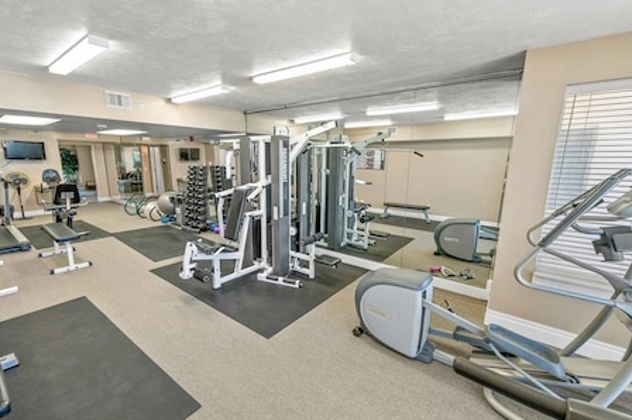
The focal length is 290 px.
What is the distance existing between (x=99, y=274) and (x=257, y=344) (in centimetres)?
279

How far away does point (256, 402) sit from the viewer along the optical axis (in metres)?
1.87

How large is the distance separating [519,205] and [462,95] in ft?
6.37

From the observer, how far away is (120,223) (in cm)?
651

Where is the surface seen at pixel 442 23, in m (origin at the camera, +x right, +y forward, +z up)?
(0.88, 2.14, 1.32)

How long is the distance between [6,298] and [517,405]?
4.97 m

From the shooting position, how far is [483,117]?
473cm

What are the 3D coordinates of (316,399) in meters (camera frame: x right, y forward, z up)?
(-0.01, 1.93, -1.28)

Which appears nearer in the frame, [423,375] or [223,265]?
[423,375]

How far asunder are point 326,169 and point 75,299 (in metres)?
3.65

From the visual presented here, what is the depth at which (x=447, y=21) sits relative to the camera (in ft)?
6.94

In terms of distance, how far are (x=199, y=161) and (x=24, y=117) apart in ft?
21.3

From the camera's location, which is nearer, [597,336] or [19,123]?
[597,336]

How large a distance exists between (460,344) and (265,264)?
2.38 m

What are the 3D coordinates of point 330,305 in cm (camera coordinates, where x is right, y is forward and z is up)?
(14, 322, -107)

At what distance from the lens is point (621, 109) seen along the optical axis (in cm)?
228

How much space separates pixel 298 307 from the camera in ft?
10.2

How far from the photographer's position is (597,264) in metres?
2.52

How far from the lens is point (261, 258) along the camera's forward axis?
405 centimetres

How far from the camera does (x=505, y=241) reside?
2.76m

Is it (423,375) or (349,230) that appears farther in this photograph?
(349,230)

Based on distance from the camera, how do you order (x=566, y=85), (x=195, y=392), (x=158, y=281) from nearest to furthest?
(x=195, y=392) → (x=566, y=85) → (x=158, y=281)

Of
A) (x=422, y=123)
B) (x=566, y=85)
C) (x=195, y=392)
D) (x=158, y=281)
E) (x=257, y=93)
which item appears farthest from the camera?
(x=422, y=123)
